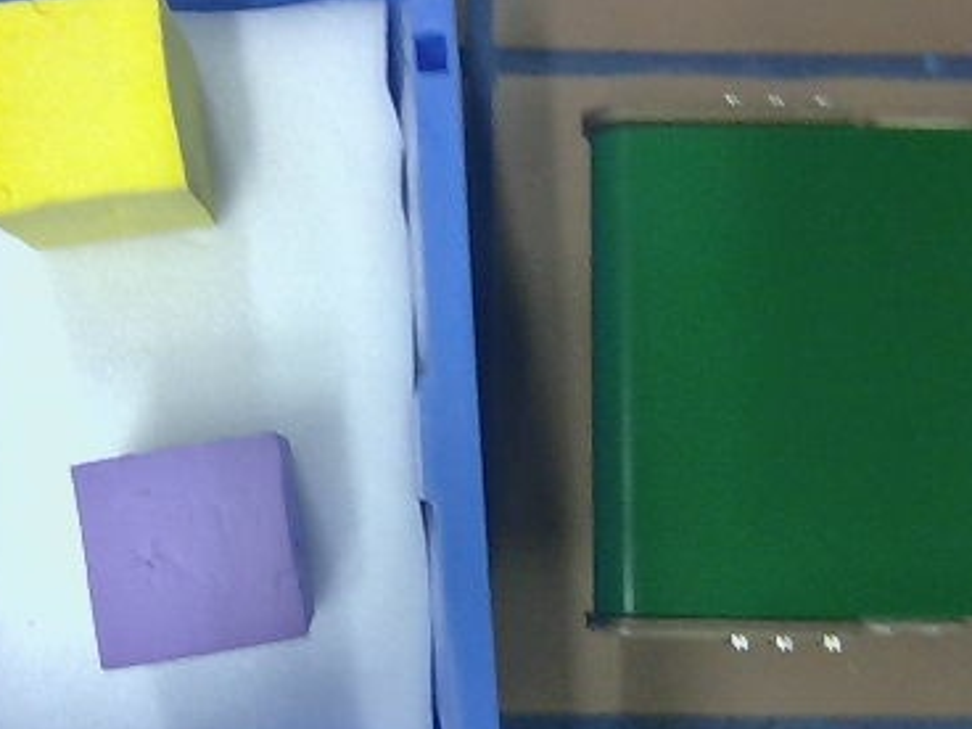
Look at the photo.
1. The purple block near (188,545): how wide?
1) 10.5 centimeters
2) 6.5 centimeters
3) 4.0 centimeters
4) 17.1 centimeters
2) 6.5 centimeters
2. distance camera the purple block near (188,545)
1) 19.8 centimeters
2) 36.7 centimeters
2) 36.7 centimeters
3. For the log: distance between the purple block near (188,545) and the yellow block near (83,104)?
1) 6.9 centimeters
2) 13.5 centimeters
2) 13.5 centimeters
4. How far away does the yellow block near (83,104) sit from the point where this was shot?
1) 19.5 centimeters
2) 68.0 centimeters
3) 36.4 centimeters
3) 36.4 centimeters
